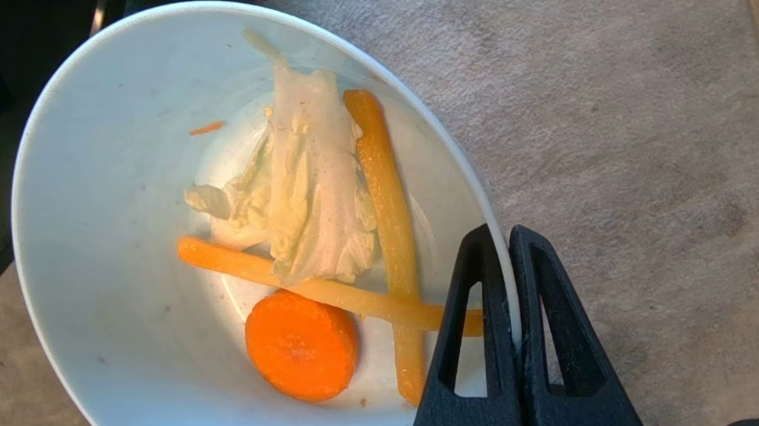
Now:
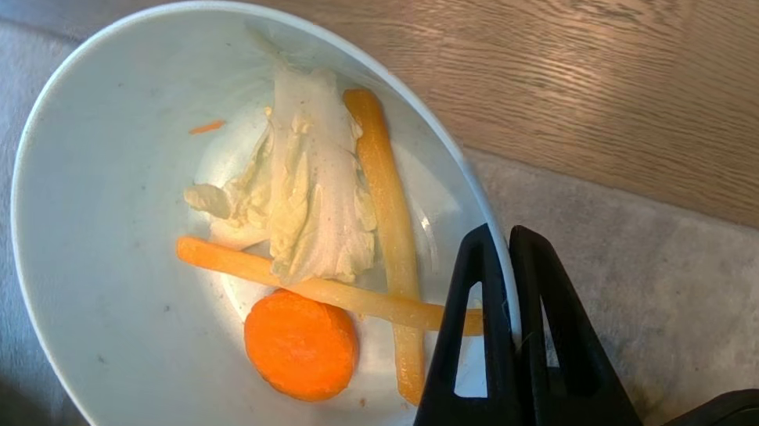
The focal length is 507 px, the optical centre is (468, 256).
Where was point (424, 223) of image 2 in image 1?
moved
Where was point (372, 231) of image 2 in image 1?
moved
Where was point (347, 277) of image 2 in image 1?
moved
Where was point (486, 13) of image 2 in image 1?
[746, 47]
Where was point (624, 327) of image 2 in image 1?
[723, 391]
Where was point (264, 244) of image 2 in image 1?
moved
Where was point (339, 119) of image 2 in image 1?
moved
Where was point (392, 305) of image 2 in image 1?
moved
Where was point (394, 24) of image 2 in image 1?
[654, 16]
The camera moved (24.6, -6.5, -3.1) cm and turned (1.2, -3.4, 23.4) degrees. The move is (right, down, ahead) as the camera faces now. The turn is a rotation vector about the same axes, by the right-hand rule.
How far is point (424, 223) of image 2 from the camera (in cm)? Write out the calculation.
In image 1: it moved, so can't triangulate
Estimated depth ≈ 14.2 cm
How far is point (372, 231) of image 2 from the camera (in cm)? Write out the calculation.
In image 1: it moved, so can't triangulate
Estimated depth ≈ 13.7 cm
